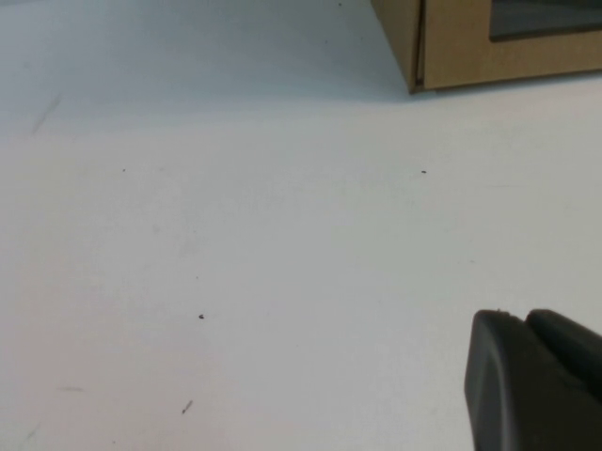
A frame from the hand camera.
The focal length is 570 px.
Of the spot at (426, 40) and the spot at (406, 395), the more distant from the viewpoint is the spot at (426, 40).
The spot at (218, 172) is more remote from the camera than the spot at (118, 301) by 3 inches.
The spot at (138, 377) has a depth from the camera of 10 inches.
